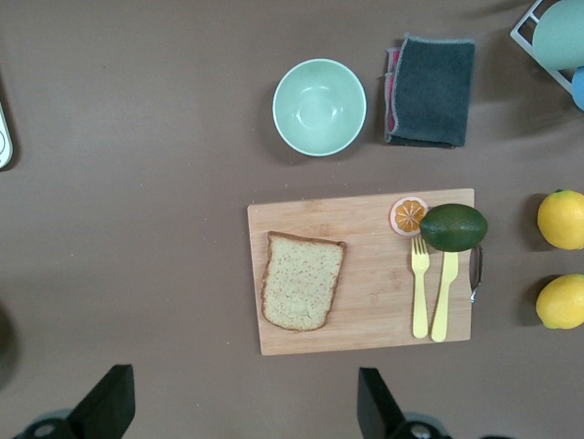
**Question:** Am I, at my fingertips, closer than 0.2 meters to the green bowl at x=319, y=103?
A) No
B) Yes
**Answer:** A)

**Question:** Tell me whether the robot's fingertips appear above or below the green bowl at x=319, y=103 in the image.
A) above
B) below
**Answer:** B)

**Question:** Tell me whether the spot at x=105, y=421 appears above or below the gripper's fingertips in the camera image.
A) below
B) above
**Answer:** A)

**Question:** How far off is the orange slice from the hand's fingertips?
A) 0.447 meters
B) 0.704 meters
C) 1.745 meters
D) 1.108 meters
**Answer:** A)

